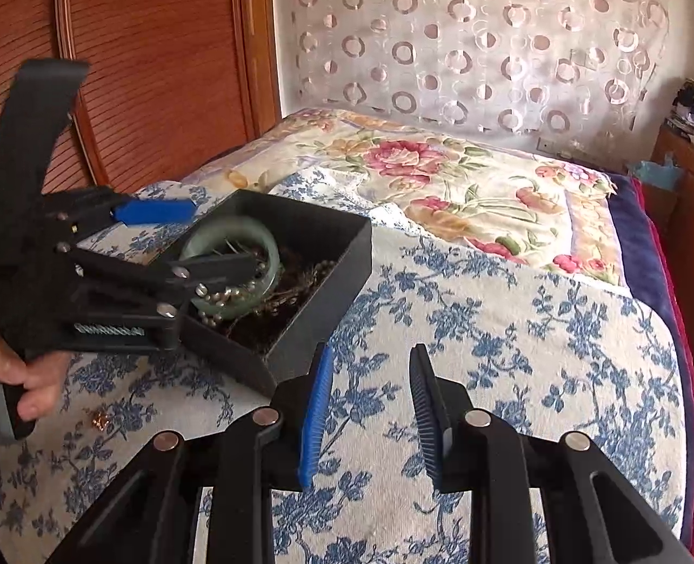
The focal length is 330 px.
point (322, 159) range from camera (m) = 1.08
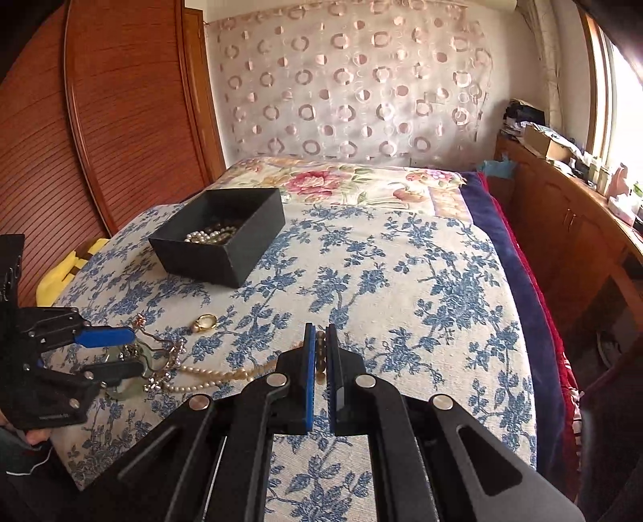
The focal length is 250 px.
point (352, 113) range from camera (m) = 1.70
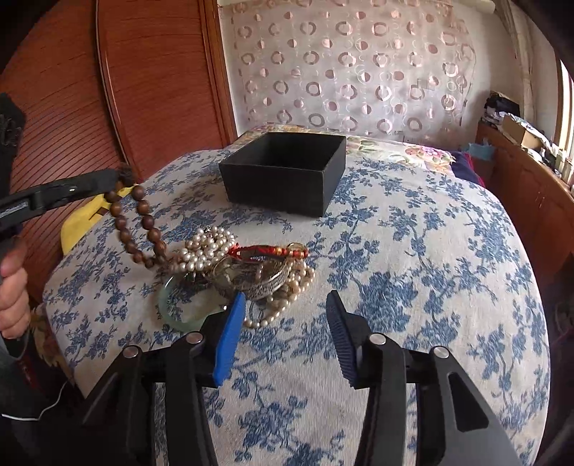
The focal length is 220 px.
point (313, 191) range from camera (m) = 0.22
